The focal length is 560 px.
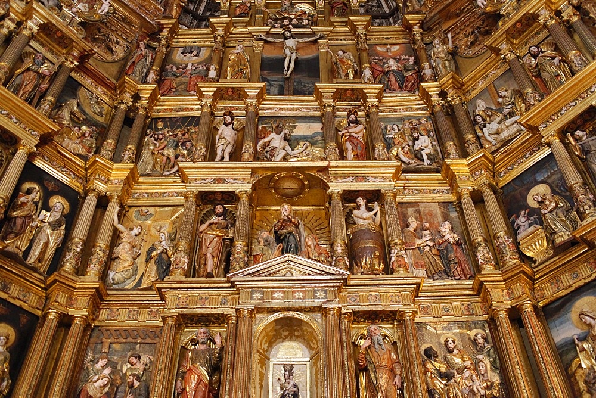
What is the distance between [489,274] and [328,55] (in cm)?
892

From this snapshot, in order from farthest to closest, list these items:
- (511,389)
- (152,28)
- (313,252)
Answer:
(152,28), (313,252), (511,389)

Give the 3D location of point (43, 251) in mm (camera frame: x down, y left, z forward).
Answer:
(1020, 4925, 10820)

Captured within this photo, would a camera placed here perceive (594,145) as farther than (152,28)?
No

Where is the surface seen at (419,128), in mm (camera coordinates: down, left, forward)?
(-1846, -3186, 14633)

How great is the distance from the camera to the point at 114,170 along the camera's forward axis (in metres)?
12.8

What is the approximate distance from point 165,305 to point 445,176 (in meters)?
7.01

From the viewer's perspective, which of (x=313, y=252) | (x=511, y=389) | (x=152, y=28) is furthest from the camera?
(x=152, y=28)

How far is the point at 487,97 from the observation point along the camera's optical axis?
46.2ft

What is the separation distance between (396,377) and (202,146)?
722cm

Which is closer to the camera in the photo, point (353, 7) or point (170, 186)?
point (170, 186)

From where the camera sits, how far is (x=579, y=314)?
9383mm

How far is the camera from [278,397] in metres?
9.56

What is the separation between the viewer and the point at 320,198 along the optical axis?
13227 mm

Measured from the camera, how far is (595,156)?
10414 mm

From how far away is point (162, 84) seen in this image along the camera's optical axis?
1600 cm

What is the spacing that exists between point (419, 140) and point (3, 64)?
31.8ft

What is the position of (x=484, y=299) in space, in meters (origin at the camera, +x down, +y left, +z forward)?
(1.93, -3.58, 10.76)

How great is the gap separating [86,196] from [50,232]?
4.44ft

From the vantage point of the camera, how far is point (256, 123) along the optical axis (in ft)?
48.3

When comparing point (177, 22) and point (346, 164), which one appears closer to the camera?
point (346, 164)

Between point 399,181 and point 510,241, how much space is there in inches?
118

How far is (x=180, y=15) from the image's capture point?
733 inches
